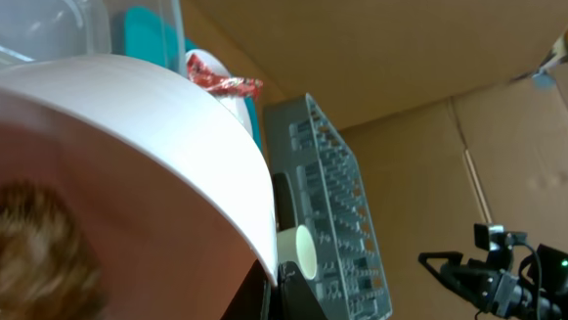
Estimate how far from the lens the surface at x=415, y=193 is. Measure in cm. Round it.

119

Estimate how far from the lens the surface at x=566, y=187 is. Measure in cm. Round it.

105

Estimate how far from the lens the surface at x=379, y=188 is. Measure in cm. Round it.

123

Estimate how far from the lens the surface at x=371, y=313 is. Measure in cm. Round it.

80

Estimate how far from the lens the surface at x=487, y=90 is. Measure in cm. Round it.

121

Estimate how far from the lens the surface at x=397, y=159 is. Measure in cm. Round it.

125

